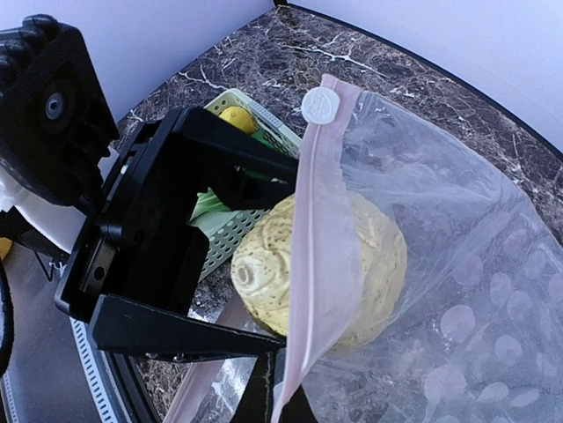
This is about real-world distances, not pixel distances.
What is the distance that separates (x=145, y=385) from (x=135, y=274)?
36.7 centimetres

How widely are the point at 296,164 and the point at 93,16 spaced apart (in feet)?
2.411

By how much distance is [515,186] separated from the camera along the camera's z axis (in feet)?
1.008

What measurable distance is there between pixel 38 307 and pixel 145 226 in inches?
26.11

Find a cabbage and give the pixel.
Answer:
[290, 264]

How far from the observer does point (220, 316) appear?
388 millimetres

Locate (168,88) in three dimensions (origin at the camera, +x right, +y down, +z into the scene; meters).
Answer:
(-0.265, -0.311, 0.687)

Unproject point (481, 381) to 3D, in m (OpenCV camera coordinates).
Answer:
(0.219, 0.177, 0.230)

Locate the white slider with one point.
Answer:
(320, 104)

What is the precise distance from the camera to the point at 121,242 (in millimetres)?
111

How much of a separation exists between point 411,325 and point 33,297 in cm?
76.5

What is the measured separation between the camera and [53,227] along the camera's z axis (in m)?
0.097

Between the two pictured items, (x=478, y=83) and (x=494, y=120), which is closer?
(x=494, y=120)

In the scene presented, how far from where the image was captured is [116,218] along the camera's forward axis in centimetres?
10.8

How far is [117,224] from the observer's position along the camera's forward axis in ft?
0.351

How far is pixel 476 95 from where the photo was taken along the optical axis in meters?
0.399

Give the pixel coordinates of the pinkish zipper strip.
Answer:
[318,238]

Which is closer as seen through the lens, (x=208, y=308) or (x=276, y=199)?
(x=276, y=199)

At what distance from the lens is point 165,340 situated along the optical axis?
3.50 inches

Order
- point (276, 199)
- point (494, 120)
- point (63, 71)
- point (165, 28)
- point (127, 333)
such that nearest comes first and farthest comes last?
point (63, 71), point (127, 333), point (276, 199), point (494, 120), point (165, 28)
